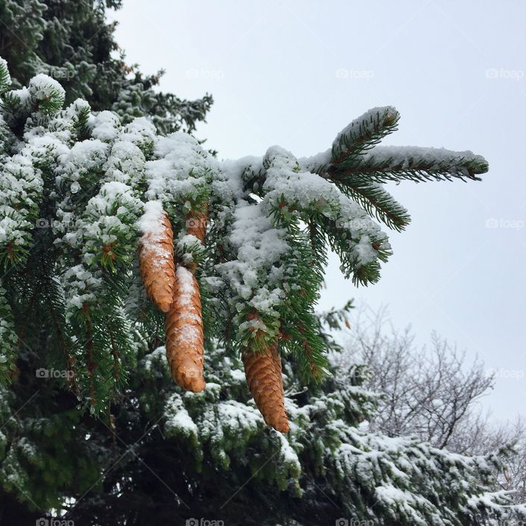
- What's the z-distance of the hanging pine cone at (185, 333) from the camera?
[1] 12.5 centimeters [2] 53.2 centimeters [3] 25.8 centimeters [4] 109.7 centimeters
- [2]
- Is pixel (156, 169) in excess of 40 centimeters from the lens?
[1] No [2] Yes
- [2]
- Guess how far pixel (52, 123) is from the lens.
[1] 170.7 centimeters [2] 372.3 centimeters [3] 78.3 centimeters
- [3]
